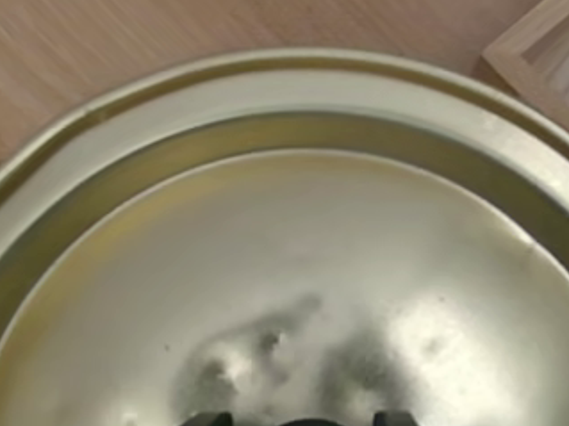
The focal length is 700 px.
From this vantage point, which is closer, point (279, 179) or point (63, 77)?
point (279, 179)

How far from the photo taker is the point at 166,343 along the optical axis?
0.448 feet

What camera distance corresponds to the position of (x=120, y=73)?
23.0 cm

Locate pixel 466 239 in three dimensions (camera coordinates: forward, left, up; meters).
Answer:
(0.136, -0.036, -0.005)

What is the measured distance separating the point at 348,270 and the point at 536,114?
4.8cm

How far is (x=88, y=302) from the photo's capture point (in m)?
0.141

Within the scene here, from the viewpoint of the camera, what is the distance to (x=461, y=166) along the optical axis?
0.453ft

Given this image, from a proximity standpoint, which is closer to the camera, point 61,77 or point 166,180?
point 166,180

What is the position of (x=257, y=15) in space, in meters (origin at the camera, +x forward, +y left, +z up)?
(0.228, 0.008, 0.063)

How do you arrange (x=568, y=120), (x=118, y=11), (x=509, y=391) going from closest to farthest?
(x=509, y=391) → (x=568, y=120) → (x=118, y=11)

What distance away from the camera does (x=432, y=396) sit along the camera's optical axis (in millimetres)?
126

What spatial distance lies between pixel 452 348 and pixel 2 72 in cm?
17.4

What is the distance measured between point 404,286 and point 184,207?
4.7cm

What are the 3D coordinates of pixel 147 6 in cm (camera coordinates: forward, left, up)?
(23.3, 4.3, 6.5)

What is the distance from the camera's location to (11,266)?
0.141 m

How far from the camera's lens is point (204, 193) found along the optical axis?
14.4cm

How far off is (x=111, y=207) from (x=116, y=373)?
33 mm

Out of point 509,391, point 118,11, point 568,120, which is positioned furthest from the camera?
point 118,11

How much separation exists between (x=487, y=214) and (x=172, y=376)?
0.070m

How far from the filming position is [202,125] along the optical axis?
142 mm

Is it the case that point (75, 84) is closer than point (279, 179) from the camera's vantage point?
No

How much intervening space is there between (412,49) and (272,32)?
4.5 cm

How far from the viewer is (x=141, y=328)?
0.453 feet
